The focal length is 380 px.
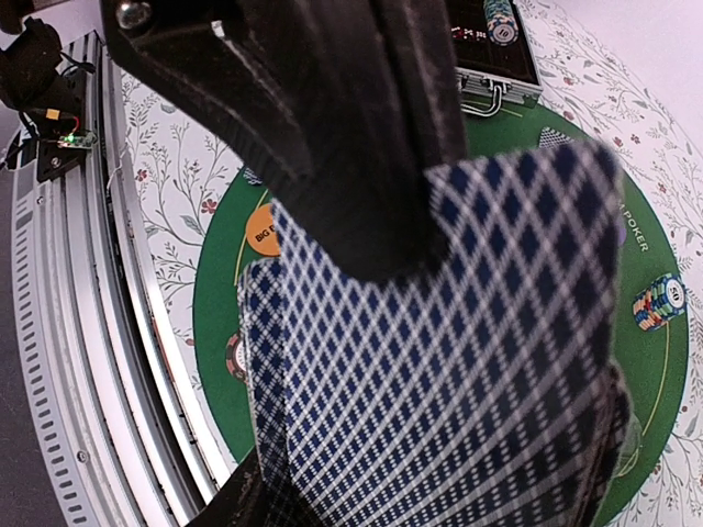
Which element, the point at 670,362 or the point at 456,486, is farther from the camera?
the point at 670,362

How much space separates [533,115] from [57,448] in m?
0.581

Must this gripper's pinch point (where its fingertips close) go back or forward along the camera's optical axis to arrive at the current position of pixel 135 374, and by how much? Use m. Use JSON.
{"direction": "forward", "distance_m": 0.168}

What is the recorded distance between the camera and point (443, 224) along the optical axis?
1.55 inches

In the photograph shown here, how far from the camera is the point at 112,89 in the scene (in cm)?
38.6

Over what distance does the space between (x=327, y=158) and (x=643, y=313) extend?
36.5 cm

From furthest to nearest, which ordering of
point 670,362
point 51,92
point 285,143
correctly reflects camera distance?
point 51,92, point 670,362, point 285,143

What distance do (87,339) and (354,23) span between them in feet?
1.124

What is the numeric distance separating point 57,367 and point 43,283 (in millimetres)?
88

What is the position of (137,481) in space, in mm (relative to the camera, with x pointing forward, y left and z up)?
(226, 170, -174)

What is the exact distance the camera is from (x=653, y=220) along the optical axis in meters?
0.324

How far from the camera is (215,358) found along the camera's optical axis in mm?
265

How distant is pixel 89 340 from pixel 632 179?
22.86 inches

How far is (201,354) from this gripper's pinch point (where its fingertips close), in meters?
0.210

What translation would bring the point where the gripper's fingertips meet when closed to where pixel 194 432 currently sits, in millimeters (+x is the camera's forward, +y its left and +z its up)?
(158, 124, -80)

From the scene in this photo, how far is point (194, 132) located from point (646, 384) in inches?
19.98

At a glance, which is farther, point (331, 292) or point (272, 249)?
point (272, 249)

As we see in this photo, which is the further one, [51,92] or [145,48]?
[51,92]

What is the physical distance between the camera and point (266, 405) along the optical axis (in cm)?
7.0

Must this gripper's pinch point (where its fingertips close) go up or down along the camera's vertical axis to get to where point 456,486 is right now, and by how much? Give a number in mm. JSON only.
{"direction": "up", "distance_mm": 18}

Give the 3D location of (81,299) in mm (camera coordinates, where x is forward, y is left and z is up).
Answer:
(278, 247, -35)

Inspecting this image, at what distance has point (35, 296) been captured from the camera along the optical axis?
0.901ft

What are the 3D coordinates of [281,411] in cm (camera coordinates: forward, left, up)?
(7.1, 1.5, -3.1)

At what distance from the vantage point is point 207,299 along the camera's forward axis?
0.282 meters

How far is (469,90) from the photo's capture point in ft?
1.196

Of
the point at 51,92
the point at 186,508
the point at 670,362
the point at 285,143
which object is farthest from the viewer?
the point at 51,92

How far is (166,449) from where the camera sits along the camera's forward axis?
9.64 inches
